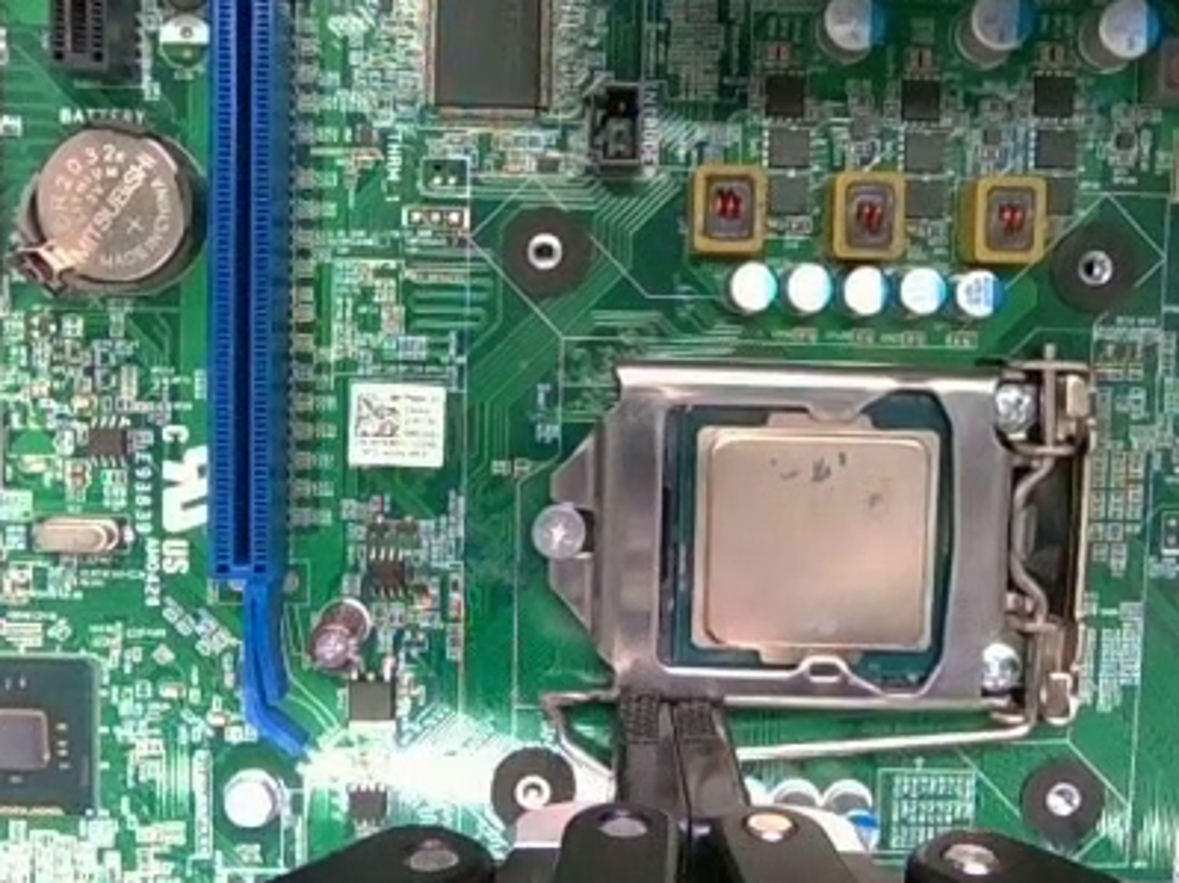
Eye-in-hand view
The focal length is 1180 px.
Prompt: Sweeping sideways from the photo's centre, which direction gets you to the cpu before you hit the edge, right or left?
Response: right

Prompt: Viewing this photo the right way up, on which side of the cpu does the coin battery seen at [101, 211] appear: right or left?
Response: left

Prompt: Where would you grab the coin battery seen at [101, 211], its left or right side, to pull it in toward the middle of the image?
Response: right

